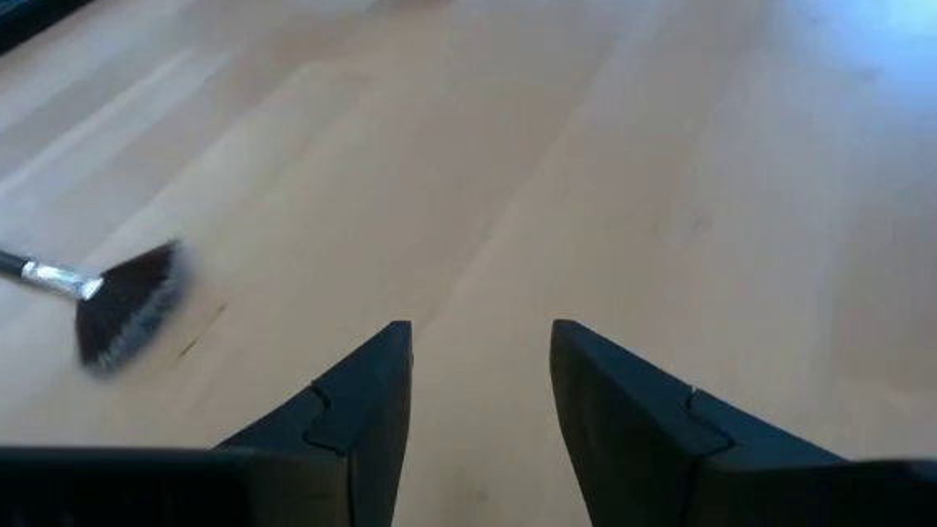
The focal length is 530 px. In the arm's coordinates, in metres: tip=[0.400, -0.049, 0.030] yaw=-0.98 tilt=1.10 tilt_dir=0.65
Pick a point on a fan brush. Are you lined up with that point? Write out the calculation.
Fan brush: at (112, 297)
Spot straight below the gripper: (476, 427)
Gap right in the picture ≈ -0.122 m
Gap up in the picture ≈ 0.054 m
Picture right, in the arm's axes = (cos(yaw), sin(yaw)) = (cos(-0.98), sin(-0.98)) = (0.557, -0.830)
Picture up, in the arm's axes = (-sin(yaw), cos(yaw)) = (0.830, 0.557)
Move = gap right * picture right + gap up * picture up = -0.122 * (0.557, -0.830) + 0.054 * (0.830, 0.557) = (-0.023, 0.131) m
New position = tip + move = (0.400, -0.049) + (-0.023, 0.131) = (0.377, 0.082) m
Length of the move = sqrt((-0.023)^2 + 0.131^2) = 0.133 m
Lined up (within 0.02 m)? 0.133 >= 0.02, so no
